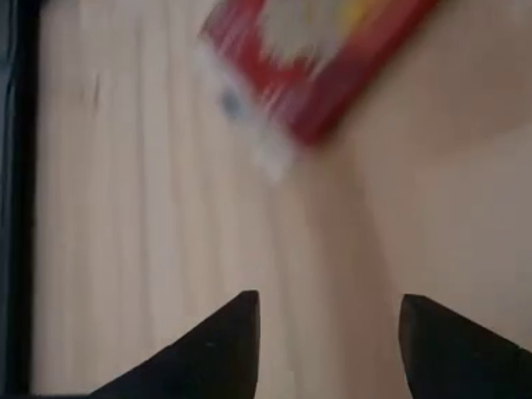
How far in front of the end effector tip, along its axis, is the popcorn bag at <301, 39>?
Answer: Close to 4.7 inches.
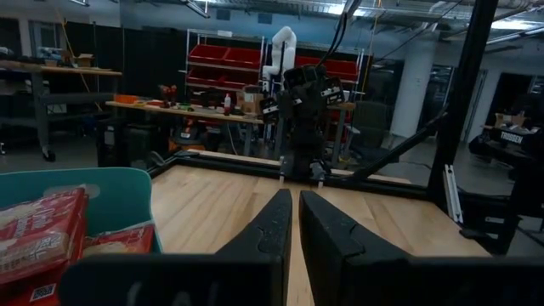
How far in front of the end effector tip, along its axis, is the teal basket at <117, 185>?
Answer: Close to 9.9 inches.
